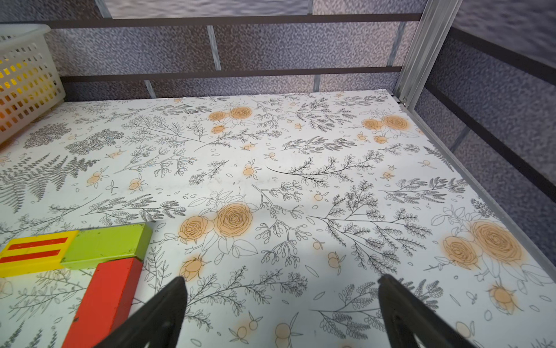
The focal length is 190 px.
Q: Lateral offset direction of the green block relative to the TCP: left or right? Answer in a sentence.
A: To grasp the green block, the jaws have to slide left.
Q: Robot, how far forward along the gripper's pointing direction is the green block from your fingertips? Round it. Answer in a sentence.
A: The gripper's remaining advance to be level with the green block is 0.07m.
